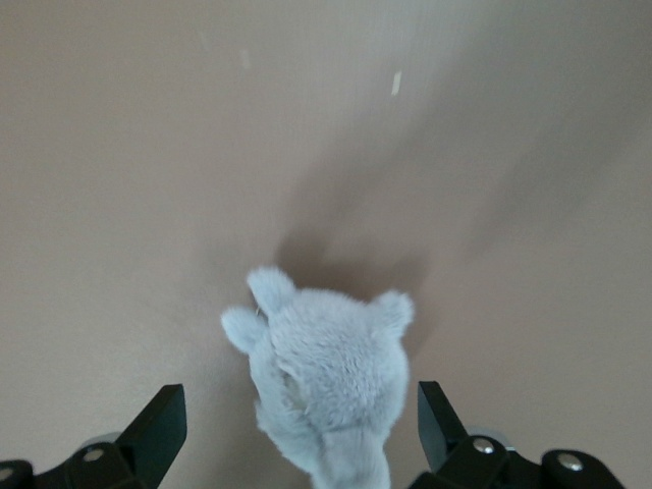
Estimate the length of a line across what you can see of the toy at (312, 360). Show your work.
Real size ≈ 7.8 cm
Opposite edges: (295, 464), (325, 289)
Size in pixels = √((325 − 295)² + (464 − 289)²) = 178 px
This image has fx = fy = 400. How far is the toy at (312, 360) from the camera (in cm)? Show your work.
Depth = focal length × real size / size in pixels = 400 × 7.8 / 178 = 17.5 cm
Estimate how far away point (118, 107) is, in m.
0.23
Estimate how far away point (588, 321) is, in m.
0.24
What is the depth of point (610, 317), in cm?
24.1
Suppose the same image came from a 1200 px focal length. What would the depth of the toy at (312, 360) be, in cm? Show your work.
Depth = focal length × real size / size in pixels = 1200 × 7.8 / 178 = 52.6 cm
